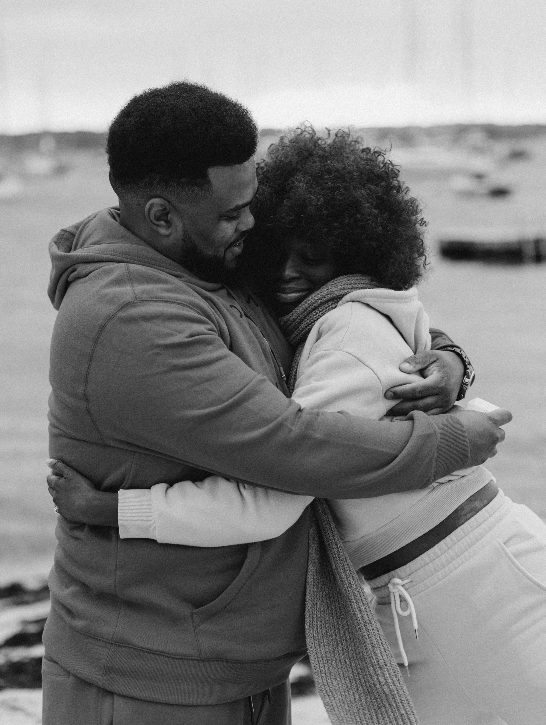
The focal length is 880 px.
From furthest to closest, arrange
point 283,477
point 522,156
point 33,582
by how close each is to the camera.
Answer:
point 522,156
point 33,582
point 283,477

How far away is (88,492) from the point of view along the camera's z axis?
62.6 inches

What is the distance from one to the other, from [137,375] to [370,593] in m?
0.88

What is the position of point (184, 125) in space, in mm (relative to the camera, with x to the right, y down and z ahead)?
(-154, -413, 1528)

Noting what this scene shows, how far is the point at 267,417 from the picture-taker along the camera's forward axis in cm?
149

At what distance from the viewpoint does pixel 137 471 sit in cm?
158

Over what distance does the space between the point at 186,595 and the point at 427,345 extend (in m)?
0.76

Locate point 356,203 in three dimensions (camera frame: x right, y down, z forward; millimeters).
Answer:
(173, -329, 1820)

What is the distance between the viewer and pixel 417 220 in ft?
6.46

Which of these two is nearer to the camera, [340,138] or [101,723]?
[101,723]

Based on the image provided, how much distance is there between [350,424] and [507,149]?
171ft

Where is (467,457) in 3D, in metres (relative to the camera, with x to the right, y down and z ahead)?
(0.37, 0.18, 1.68)

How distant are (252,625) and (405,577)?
1.06ft

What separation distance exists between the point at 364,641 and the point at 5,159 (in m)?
50.1

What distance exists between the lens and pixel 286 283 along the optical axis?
74.2 inches

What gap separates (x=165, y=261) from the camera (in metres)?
1.63

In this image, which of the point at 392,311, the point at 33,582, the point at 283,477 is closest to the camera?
the point at 283,477

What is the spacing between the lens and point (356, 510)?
1729mm

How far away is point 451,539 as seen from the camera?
173 centimetres

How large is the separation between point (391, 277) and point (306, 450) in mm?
528

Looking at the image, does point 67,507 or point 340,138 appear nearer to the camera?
point 67,507

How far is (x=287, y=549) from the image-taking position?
1.69 meters
